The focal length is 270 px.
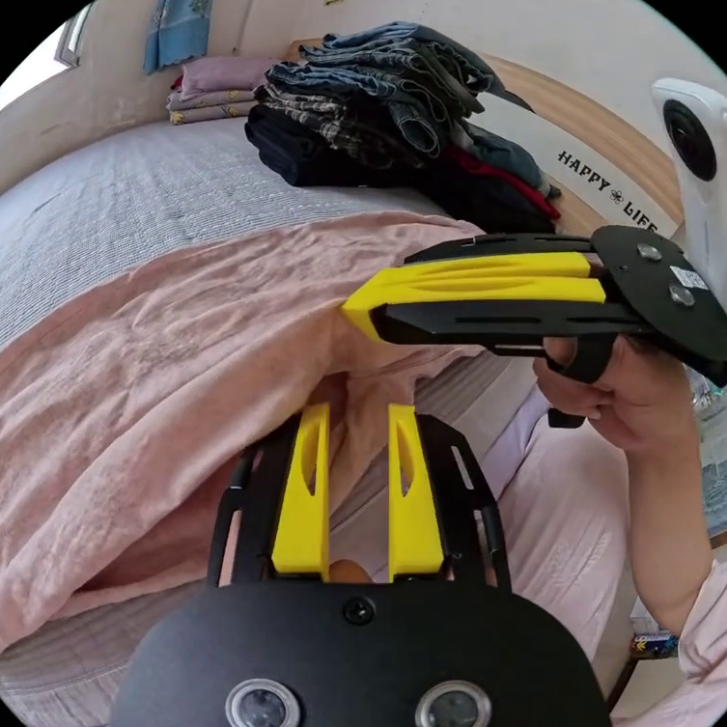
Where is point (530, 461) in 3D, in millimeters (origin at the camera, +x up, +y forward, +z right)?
(-118, 290, 211)

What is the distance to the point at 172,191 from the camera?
1.489ft

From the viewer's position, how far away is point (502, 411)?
310mm

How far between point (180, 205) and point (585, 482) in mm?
772

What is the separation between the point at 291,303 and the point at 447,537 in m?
0.26

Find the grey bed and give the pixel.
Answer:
(91, 186)

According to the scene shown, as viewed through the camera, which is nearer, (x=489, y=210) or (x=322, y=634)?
(x=322, y=634)

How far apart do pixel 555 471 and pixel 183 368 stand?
1.315 ft

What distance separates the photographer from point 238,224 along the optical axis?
0.41 metres

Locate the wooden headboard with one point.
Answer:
(612, 167)

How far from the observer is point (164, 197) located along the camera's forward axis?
17.05 inches

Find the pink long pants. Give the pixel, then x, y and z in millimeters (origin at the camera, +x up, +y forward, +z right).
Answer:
(139, 360), at (9, 196, -198)

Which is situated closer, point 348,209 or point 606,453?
point 606,453

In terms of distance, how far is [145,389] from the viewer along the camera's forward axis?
0.607 feet

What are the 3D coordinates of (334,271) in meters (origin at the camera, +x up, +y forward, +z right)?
(0.111, 0.323, -0.035)

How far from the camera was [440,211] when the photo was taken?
68.5cm

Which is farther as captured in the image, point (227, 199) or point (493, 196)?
point (493, 196)

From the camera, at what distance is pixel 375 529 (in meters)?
0.20

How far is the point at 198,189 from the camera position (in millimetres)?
472

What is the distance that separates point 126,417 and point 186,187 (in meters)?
0.57
